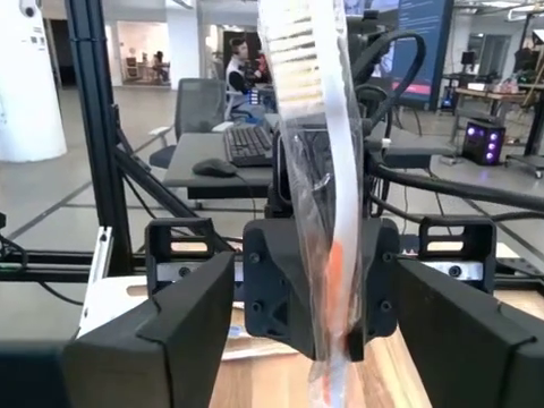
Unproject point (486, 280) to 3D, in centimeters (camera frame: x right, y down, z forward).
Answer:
(11.4, 4.1, 19.2)

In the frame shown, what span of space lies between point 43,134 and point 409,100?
13.341ft

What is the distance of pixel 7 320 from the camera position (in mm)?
1763

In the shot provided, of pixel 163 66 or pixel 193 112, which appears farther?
pixel 163 66

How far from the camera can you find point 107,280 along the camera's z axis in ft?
1.69

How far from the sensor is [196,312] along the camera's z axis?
72 millimetres

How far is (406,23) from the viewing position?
852 mm

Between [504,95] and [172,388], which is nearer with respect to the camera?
[172,388]

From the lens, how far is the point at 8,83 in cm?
352.5

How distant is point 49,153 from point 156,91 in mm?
1758

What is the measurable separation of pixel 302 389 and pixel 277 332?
1.002 ft

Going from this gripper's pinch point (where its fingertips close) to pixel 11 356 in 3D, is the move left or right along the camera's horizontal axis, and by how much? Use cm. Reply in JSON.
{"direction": "left", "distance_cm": 3.8}

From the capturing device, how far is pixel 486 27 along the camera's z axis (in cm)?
486.4

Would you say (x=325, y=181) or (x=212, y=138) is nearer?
(x=325, y=181)

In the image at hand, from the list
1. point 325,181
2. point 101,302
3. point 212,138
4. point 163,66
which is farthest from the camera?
point 163,66

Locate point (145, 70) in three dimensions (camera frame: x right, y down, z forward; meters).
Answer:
(-1.688, -1.782, 4.946)

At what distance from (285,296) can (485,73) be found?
5.98 meters

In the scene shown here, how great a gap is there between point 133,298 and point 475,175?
435.1cm

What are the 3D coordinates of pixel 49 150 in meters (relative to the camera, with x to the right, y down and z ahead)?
(-2.376, -0.574, 3.952)

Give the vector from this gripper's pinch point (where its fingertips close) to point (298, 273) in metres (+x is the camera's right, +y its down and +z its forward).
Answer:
(-0.001, 0.012, 0.052)

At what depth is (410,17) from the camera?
83.1 cm

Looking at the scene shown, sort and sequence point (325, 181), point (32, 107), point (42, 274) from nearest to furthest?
1. point (325, 181)
2. point (42, 274)
3. point (32, 107)

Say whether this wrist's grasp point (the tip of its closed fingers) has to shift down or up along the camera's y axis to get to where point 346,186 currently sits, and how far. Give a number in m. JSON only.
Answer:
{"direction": "up", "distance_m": 0.024}

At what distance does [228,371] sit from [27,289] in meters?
1.99

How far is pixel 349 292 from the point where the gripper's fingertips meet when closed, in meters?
0.01

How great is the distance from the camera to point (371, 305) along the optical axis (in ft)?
0.59

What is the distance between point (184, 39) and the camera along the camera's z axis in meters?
4.79
